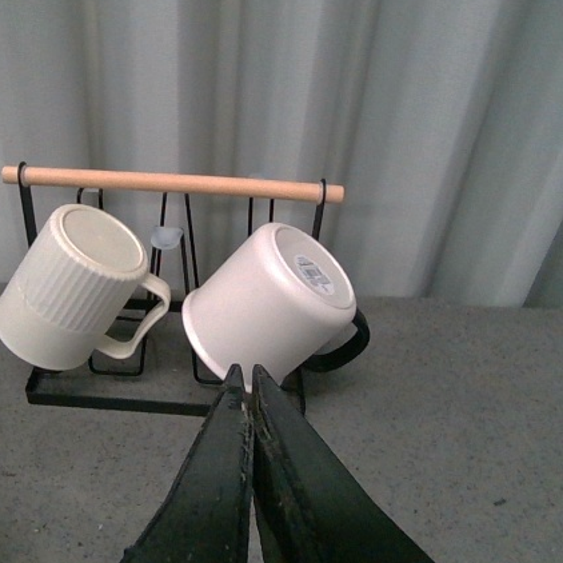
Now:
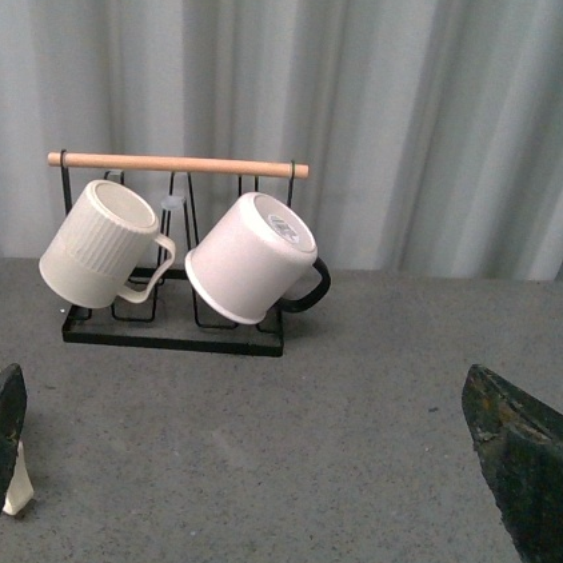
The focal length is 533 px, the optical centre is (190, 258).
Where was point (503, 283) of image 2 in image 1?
[556, 313]
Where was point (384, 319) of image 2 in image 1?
[423, 365]
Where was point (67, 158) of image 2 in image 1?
[27, 173]
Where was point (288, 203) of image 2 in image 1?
[316, 231]
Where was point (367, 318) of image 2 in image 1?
[402, 364]
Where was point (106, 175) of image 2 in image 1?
[79, 193]
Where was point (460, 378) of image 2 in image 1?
[527, 452]
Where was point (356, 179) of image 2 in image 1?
[387, 190]
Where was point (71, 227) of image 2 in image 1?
[31, 271]
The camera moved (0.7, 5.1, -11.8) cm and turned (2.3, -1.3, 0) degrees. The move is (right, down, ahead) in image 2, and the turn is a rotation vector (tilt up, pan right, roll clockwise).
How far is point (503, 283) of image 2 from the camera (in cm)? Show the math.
Match in image 1: (556, 313)
Lens distortion: small
With the camera's turn undone = (556, 313) rotated by (-2.3, 1.3, 0) degrees = (576, 336)
Parallax in x = 576 − 503 = 73 px
Pixels from centre = 576 − 190 = 386 px
Depth = (focal length × move right − pixels from centre × move ahead) / parallax = (533 × 0.7 − 386 × (-11.8)) / 73 = (373.1 − (-4554.8)) / 73 = 4927.9 / 73 = 67.5 cm
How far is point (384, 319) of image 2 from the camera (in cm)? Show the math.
Match in image 1: (423, 365)
Lens distortion: small
With the camera's turn undone = (423, 365) rotated by (-2.3, 1.3, 0) degrees = (440, 389)
Parallax in y = 389 − 319 = 70 px
Pixels from centre = 389 − 258 = 131 px
Depth = (focal length × move down − pixels from centre × move ahead) / parallax = (533 × 5.1 − 131 × (-11.8)) / 70 = (2718.3 − (-1545.8)) / 70 = 4264.1 / 70 = 60.9 cm
